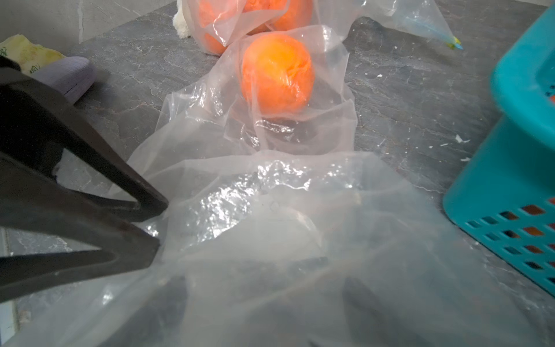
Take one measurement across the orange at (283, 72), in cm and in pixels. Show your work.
True size ~ 7.6 cm
Endpoints: (239, 79), (314, 68)
Size in pixels = sqrt((314 - 239)**2 + (79 - 68)**2) = 76 px
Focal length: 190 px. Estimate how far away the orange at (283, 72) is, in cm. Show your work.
Depth = focal length * true size / size in pixels = 190 * 7.6 / 76 = 19.0 cm
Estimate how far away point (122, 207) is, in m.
0.111
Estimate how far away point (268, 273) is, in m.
0.140
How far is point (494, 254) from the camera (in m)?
0.137
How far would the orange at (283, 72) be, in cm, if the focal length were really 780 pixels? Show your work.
Depth = focal length * true size / size in pixels = 780 * 7.6 / 76 = 78.0 cm
